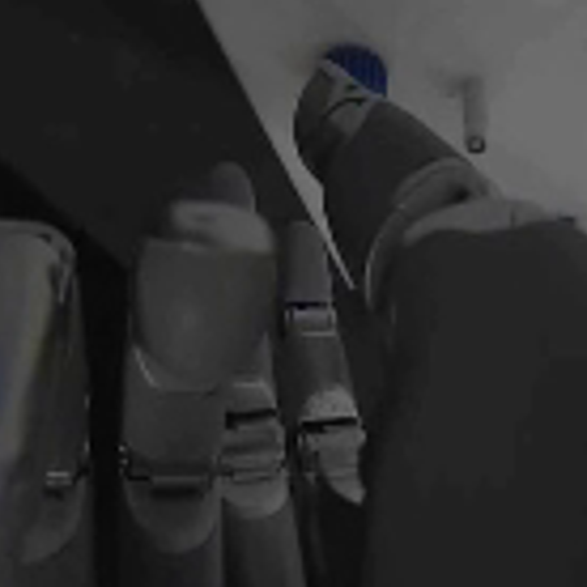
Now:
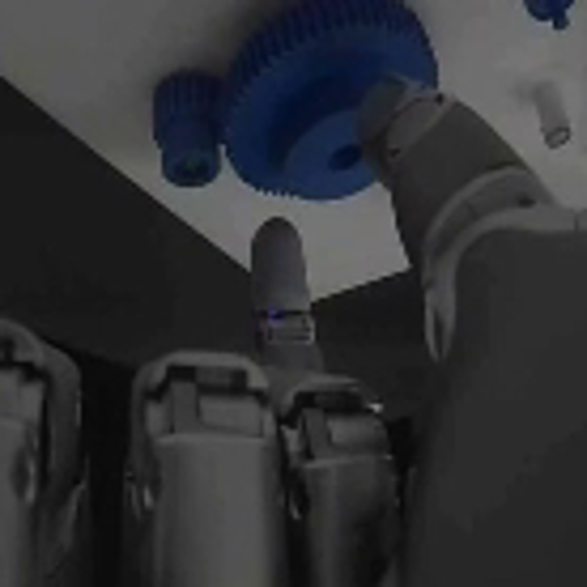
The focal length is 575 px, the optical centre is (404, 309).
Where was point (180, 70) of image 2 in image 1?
[356, 47]
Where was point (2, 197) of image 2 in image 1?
[132, 104]
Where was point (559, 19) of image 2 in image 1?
out of view
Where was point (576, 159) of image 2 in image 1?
out of view
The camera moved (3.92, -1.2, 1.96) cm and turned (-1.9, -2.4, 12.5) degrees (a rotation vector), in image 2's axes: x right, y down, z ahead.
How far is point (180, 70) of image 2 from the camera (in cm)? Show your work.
In image 1: (356, 47)
Lens distortion: too large to triangulate
Estimated depth ≈ 14.4 cm
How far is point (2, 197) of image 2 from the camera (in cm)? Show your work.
In image 1: (132, 104)
Lens distortion: too large to triangulate
Estimated depth ≈ 16.8 cm
